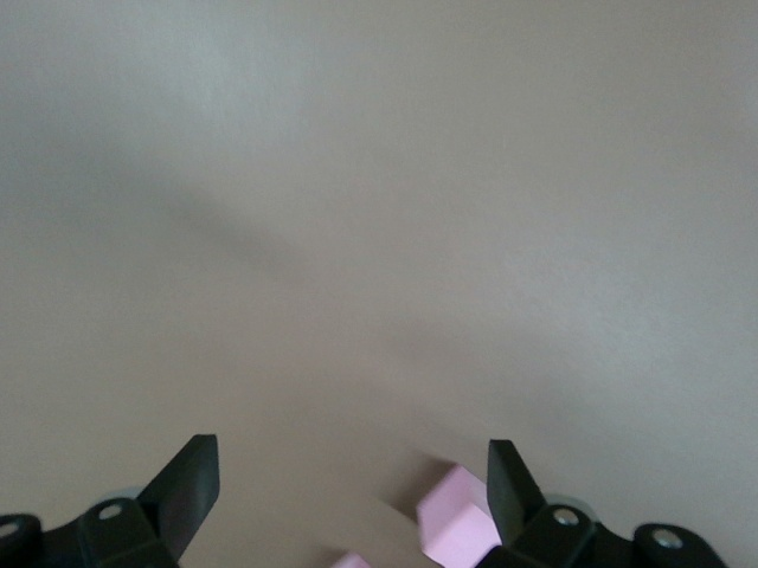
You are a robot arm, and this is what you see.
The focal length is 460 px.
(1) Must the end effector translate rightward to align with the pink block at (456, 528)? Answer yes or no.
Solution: yes
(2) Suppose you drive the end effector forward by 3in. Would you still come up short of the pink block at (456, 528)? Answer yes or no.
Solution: yes
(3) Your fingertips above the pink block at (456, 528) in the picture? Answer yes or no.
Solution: yes
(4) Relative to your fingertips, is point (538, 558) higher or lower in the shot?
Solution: lower
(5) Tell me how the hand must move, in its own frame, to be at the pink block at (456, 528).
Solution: 2.7in to the right; 5.8in down; 7.6in forward
